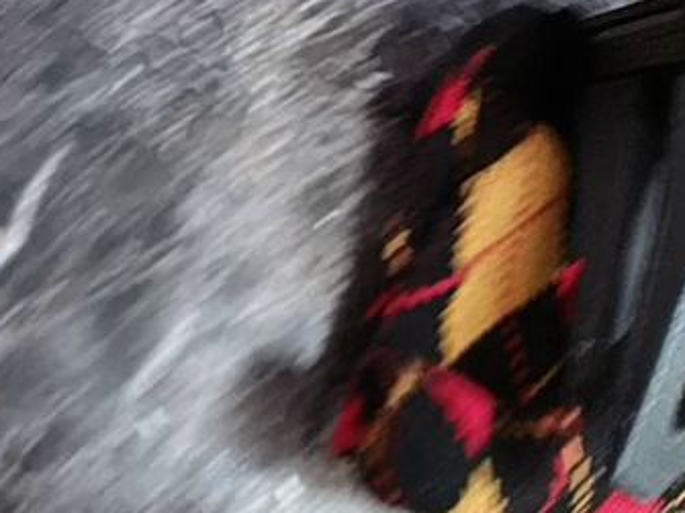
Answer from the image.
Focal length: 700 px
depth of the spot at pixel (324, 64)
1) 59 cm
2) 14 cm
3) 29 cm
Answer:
2
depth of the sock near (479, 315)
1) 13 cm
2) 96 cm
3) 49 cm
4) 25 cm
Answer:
1
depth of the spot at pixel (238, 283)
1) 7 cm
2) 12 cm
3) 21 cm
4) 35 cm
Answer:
2
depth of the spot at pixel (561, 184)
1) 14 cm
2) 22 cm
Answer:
1
